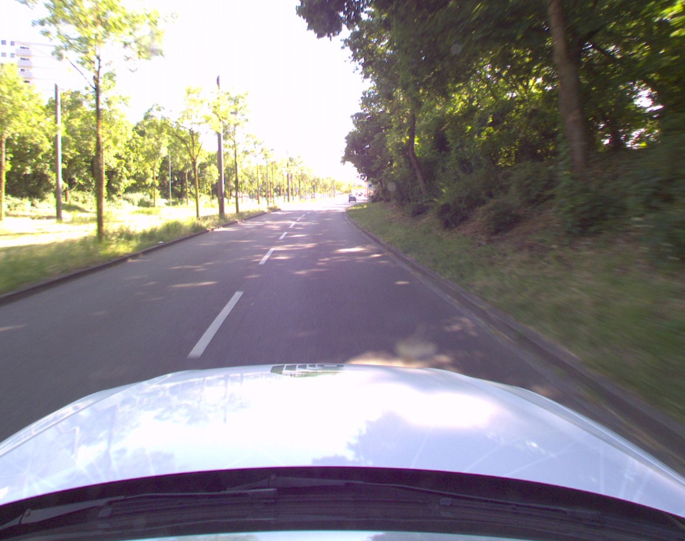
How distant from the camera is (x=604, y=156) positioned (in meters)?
11.3

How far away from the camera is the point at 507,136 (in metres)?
17.4

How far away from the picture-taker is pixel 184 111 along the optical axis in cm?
2184

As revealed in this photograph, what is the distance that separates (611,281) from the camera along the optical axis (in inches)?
229

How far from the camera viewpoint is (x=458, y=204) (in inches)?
543

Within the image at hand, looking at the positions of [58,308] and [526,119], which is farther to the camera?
[526,119]

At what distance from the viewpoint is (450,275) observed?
7862 millimetres

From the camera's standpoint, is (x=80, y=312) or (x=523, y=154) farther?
(x=523, y=154)

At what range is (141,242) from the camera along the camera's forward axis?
1190 cm

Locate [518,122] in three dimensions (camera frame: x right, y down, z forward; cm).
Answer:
(666, -563, 1713)

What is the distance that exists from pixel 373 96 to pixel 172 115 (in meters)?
8.93

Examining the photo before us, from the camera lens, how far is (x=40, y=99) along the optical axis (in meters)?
19.9

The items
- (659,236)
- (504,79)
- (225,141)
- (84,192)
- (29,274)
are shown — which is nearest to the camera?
(659,236)

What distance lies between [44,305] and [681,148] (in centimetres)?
966

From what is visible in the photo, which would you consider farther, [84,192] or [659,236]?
[84,192]

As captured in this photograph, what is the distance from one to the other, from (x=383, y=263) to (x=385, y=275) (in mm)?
1560

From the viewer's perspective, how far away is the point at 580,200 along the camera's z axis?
7757 millimetres

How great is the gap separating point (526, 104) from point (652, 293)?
43.4ft

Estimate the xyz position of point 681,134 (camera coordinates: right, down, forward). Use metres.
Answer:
(5.08, -2.06, 7.03)

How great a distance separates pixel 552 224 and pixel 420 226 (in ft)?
22.9

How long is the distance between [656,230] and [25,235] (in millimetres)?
18788

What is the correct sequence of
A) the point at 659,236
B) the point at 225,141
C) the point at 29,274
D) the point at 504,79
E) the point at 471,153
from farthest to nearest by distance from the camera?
the point at 225,141, the point at 471,153, the point at 504,79, the point at 29,274, the point at 659,236

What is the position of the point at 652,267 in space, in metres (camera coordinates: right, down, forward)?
(3.63, -0.09, 5.75)
